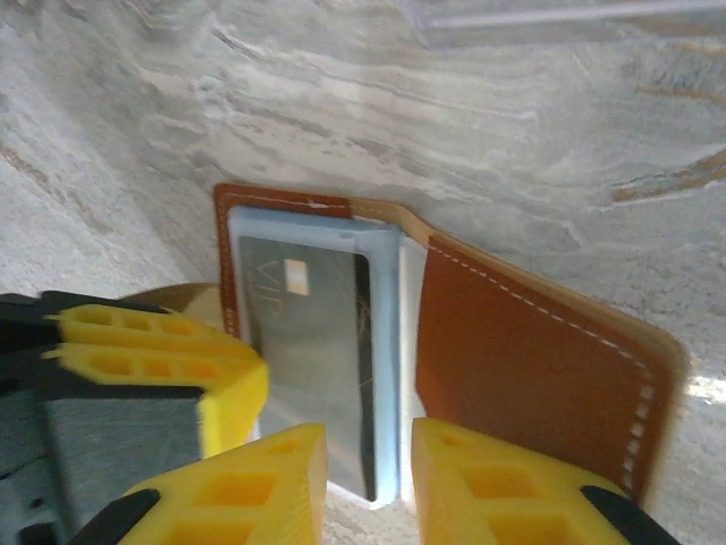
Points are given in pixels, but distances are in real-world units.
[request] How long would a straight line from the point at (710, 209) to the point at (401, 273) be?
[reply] Roughly 72 mm
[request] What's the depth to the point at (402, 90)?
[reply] Roughly 118 mm
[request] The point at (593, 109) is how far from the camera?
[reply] Roughly 97 mm
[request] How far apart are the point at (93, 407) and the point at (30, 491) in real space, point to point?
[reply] Roughly 26 mm
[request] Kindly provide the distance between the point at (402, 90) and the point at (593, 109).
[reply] Roughly 47 mm
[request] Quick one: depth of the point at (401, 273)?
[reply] Roughly 126 mm
